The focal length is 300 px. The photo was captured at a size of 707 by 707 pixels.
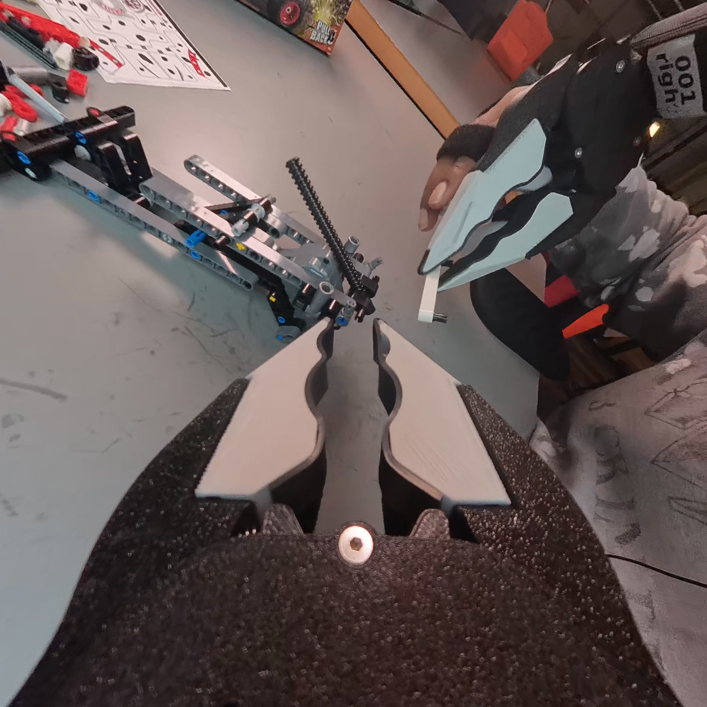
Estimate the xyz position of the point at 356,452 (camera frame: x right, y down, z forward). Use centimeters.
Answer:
(0.2, 6.3, 18.9)

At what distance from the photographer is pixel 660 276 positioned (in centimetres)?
31.2

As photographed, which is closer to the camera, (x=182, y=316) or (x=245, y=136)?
(x=182, y=316)

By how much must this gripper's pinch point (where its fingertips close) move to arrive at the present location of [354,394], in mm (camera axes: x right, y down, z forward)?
(1, 43, 54)

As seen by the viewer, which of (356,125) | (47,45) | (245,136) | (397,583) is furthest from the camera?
(356,125)

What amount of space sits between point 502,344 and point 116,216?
0.37m

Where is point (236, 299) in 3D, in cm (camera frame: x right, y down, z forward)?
(-7.4, -3.4, 18.7)

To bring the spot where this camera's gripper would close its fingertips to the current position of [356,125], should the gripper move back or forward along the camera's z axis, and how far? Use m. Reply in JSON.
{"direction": "forward", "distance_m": 0.232}

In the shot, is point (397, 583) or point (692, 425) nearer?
point (397, 583)

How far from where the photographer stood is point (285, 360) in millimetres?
105

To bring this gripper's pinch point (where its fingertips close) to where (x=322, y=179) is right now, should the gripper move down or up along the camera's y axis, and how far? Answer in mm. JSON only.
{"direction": "up", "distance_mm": 157}

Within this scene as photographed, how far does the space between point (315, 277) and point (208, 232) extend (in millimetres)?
61

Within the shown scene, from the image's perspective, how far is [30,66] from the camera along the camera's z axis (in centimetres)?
16.6

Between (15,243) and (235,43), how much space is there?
32.0 centimetres

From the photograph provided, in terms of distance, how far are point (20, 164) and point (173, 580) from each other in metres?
0.21

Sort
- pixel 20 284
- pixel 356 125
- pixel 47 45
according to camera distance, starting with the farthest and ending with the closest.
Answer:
pixel 356 125, pixel 47 45, pixel 20 284

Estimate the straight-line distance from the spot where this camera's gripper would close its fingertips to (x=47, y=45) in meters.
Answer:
0.26

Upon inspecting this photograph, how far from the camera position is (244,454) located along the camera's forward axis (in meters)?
0.07

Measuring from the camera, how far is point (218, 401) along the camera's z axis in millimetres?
88

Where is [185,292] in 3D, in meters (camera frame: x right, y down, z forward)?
(-0.097, -0.035, 0.171)

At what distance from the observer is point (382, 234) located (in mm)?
313

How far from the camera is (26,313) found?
12.8 centimetres

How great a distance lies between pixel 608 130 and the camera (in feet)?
0.58

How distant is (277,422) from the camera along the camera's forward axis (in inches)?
3.17

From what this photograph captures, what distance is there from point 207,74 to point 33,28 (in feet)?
0.38

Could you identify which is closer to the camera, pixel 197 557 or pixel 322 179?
pixel 197 557

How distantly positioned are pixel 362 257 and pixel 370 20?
0.60 m
